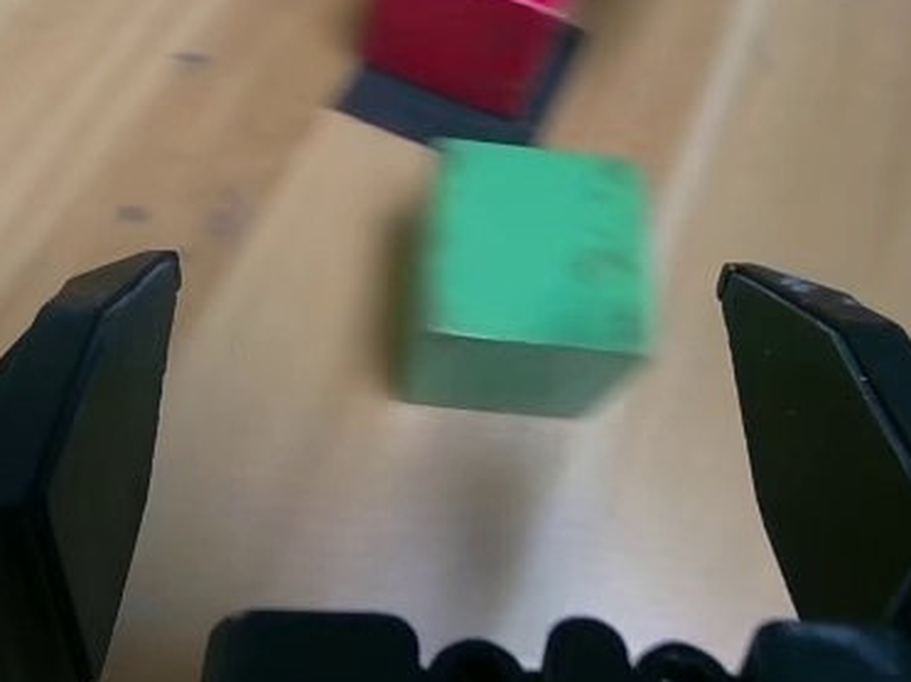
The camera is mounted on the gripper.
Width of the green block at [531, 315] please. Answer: 4.1 centimeters
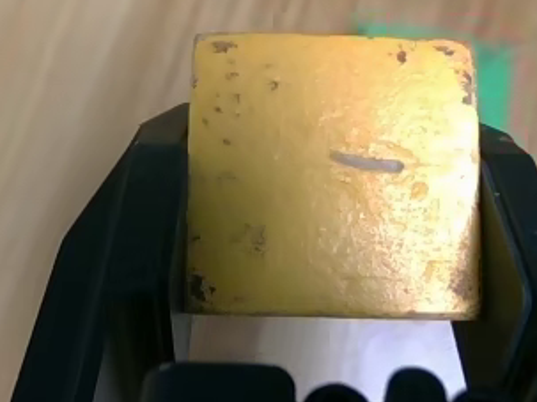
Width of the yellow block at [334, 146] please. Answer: 4.1 centimeters
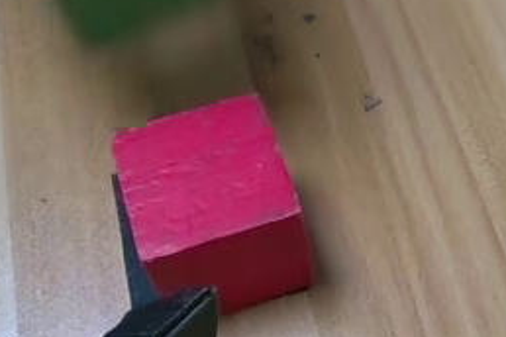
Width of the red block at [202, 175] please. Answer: 3.9 centimeters
